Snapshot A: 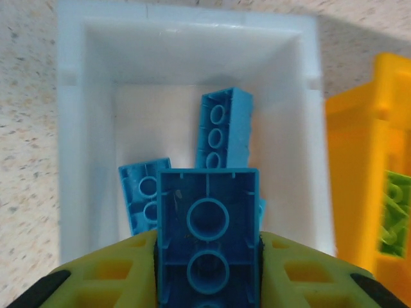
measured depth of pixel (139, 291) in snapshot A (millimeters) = 54
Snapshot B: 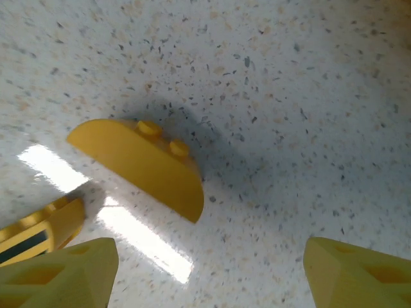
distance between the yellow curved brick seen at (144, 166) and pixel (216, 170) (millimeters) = 46
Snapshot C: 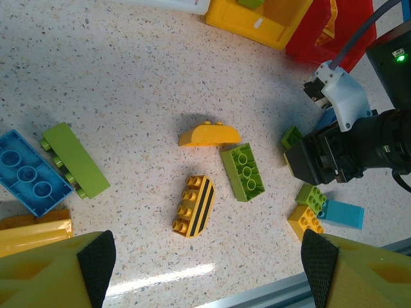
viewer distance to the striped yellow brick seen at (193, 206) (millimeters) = 247
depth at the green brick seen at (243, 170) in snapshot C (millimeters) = 303
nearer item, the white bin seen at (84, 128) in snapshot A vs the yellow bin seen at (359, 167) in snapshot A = white bin
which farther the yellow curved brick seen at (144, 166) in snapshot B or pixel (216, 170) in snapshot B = pixel (216, 170) in snapshot B
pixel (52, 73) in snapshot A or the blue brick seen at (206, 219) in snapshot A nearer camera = blue brick seen at (206, 219) in snapshot A
